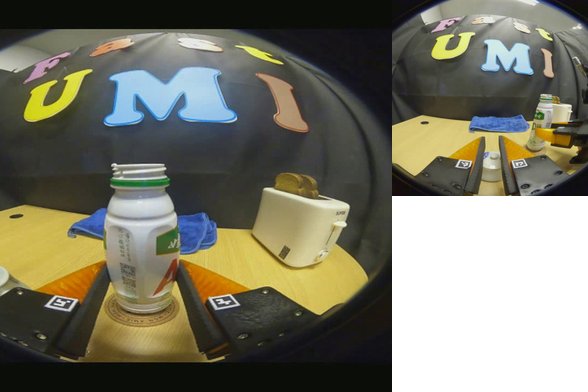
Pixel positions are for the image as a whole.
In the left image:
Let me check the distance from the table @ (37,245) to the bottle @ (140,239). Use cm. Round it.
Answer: 34 cm
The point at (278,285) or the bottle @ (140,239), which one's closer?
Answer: The bottle @ (140,239)
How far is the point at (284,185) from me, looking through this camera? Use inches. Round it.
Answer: 13 in
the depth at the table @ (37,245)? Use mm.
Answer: 253 mm
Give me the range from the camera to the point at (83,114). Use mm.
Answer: 433 mm
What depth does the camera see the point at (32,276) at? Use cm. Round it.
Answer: 16 cm
